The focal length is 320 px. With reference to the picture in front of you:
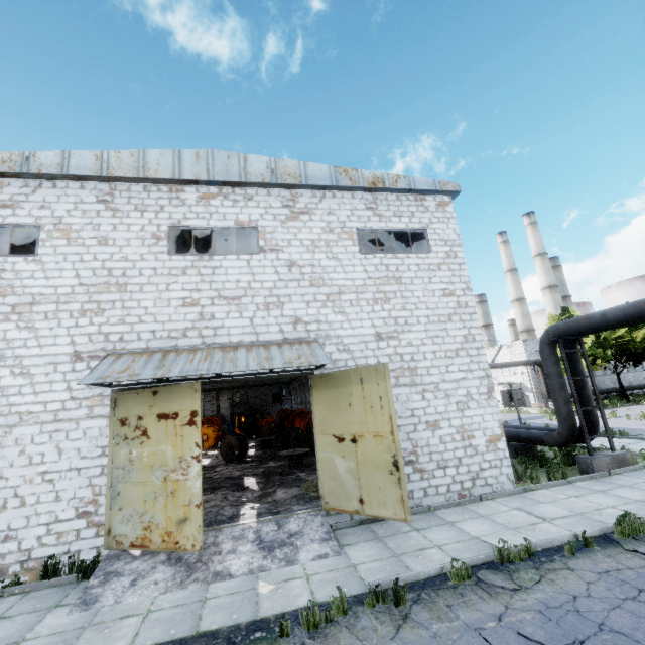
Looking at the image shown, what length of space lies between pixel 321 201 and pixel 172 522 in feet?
35.2

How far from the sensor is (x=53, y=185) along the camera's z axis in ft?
33.0

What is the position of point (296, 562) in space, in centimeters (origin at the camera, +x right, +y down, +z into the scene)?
(-57, 538, 721)

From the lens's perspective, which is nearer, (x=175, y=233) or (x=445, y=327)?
(x=445, y=327)

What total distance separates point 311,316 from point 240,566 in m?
6.79

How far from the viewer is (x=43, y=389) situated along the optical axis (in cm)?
867

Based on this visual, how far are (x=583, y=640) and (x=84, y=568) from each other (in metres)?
9.79

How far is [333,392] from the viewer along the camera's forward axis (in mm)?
9523

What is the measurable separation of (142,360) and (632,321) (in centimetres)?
1521

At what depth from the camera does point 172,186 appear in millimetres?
10844

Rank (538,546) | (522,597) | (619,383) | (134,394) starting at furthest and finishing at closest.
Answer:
(619,383) > (134,394) > (538,546) > (522,597)

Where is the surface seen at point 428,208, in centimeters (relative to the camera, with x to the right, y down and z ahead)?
(421, -453, 1278)

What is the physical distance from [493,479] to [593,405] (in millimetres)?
5306

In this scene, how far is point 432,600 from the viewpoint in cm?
548

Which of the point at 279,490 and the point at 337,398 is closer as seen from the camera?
the point at 337,398

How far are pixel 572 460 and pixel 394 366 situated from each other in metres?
8.45

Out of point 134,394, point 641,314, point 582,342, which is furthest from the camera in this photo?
point 582,342

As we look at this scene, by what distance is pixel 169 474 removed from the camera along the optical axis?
313 inches

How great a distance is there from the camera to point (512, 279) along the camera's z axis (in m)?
63.8

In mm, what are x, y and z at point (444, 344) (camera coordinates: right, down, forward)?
(4337, 767, 11422)

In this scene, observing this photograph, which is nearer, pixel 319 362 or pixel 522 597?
pixel 522 597

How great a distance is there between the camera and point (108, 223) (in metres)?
10.1

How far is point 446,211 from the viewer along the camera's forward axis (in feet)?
42.4
